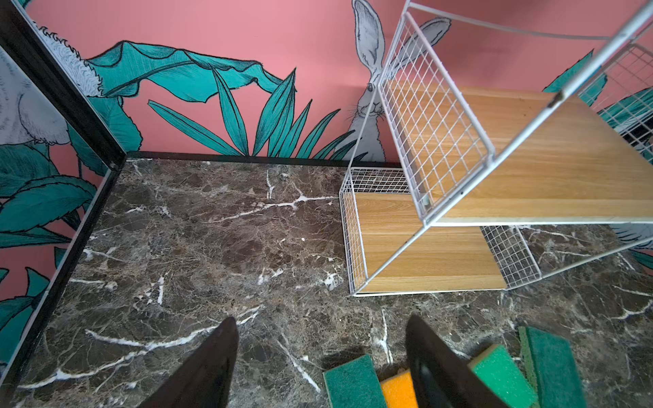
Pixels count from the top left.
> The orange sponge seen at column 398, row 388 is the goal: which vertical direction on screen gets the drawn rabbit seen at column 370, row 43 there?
down
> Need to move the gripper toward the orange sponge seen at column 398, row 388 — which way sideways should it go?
right
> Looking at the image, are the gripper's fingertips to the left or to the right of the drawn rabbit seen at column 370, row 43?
left
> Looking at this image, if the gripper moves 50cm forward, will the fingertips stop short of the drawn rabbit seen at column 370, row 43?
No
